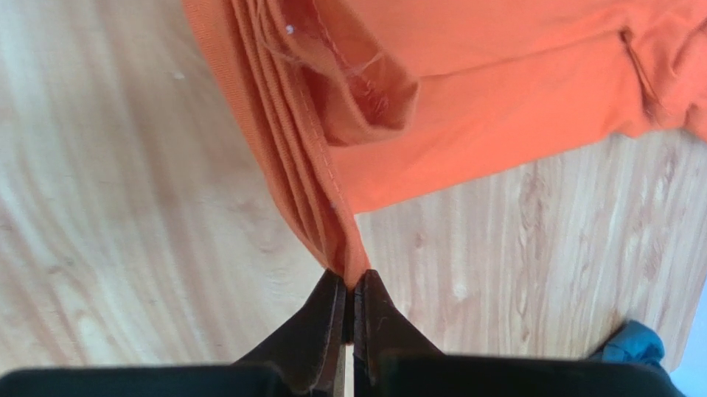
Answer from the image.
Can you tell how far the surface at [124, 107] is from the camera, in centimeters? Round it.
The camera is 19 cm from the surface at [124, 107].
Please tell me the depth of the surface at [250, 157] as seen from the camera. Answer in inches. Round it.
The camera is 9 in from the surface at [250, 157].
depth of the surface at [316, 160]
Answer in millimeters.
Roughly 126 mm from the viewpoint.
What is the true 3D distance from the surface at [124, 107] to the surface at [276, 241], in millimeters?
roughly 97 mm
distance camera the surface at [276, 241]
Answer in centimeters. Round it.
It's roughly 25 cm from the lens.
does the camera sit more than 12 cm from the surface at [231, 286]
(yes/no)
yes
